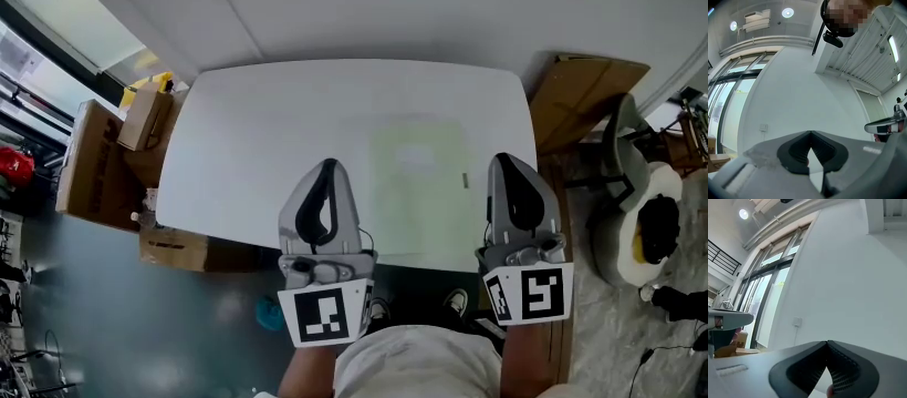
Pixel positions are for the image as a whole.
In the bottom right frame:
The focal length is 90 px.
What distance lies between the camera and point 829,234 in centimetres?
121.1

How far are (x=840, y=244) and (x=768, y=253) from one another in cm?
353.6

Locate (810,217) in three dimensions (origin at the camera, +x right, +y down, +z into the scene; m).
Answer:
(-0.016, -2.710, 2.473)

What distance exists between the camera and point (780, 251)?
291.7 centimetres

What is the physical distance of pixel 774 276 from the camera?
2163mm

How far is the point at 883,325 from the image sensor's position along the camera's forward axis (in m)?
0.477

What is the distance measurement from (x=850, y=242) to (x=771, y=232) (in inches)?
161.55

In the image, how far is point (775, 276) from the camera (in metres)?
2.179

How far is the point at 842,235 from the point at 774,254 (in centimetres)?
274.6

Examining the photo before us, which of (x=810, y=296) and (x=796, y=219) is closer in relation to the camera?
(x=810, y=296)

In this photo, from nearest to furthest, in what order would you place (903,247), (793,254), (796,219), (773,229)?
(903,247), (793,254), (796,219), (773,229)

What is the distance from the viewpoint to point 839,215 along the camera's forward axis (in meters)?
1.369

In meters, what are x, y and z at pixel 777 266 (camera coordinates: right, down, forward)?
(-0.762, -0.780, 2.232)

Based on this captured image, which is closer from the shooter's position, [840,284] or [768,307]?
[840,284]

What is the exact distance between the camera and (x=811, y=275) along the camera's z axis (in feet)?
3.418

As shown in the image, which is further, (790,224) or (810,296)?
(790,224)

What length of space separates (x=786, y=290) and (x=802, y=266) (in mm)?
388

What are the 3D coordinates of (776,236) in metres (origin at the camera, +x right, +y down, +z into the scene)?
(-1.440, -2.650, 3.506)

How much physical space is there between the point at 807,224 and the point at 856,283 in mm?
3276

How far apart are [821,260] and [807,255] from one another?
320 millimetres

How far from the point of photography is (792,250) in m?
2.454

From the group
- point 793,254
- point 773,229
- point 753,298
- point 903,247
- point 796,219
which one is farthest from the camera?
point 773,229

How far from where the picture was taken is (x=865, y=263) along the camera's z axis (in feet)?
2.336
